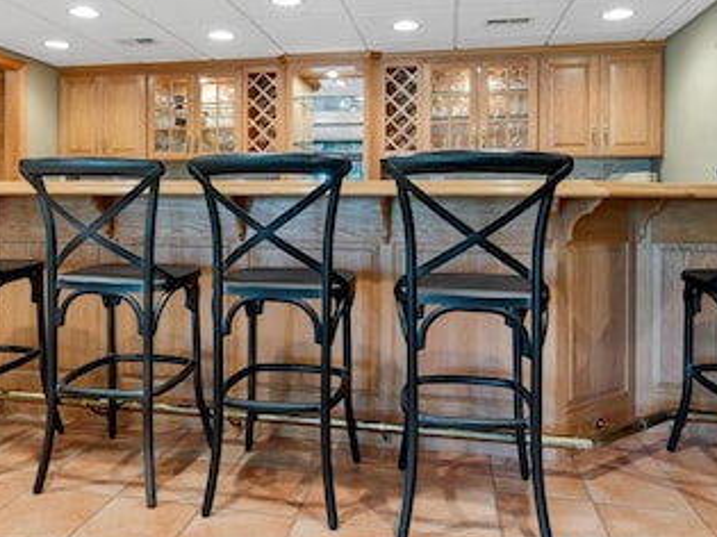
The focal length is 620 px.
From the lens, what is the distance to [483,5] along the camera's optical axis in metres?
3.59

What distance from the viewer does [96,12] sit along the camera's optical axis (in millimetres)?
3545

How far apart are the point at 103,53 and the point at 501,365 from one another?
3.91 meters

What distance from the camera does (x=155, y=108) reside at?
5095 millimetres

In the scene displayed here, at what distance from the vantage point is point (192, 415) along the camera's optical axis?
2472mm

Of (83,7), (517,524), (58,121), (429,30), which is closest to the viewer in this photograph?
(517,524)

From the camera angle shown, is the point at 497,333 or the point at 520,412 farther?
the point at 497,333

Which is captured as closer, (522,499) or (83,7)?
(522,499)

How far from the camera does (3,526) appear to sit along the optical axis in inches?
75.3

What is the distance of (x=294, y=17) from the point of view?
375cm

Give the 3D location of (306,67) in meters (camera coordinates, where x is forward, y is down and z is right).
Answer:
(4.81, -1.65, -0.44)

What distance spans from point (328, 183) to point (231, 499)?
1099mm

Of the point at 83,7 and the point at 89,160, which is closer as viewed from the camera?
the point at 89,160

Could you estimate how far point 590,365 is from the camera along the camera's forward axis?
2541 millimetres

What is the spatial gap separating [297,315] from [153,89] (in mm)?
3415

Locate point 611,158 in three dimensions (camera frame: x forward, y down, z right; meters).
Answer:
(4.80, -0.88, 1.92)

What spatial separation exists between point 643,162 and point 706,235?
2.39 m

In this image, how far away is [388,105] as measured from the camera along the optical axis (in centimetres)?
486

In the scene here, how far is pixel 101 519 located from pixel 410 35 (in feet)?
11.6

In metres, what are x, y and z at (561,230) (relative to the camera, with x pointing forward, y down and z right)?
(2.36, -0.16, 0.75)

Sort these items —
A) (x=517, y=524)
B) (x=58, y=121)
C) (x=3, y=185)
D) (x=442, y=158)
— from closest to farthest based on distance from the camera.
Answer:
(x=442, y=158)
(x=517, y=524)
(x=3, y=185)
(x=58, y=121)

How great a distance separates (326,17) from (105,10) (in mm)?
1365

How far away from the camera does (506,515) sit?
82.2 inches
